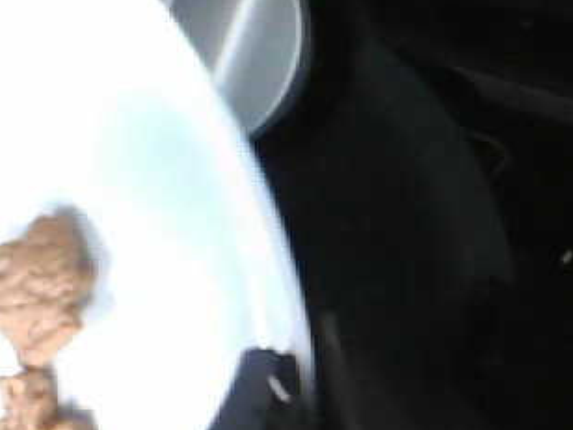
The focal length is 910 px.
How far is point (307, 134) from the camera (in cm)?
17.5
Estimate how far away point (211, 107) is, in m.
0.12
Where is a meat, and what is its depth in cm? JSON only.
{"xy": [41, 270], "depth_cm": 13.7}
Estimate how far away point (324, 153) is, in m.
0.17
